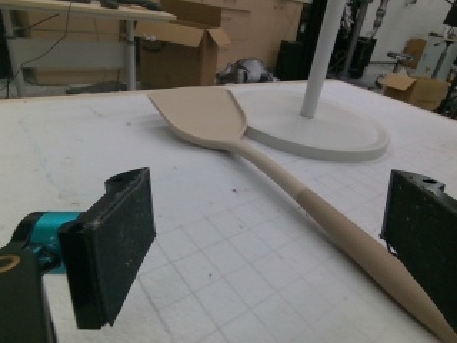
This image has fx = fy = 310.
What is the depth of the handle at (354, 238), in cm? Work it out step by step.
Physical span ≈ 1.7 cm
Opposite edges: (344, 250), (362, 230)
Span in the image = √((362 − 344)² + (250 − 230)²) = 27 px
Distance = focal length × physical span ÷ span in the image = 310 × 1.7 ÷ 27 = 19.5 cm
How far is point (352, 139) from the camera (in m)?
0.355
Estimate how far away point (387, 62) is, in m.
3.644
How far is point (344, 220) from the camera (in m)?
0.204
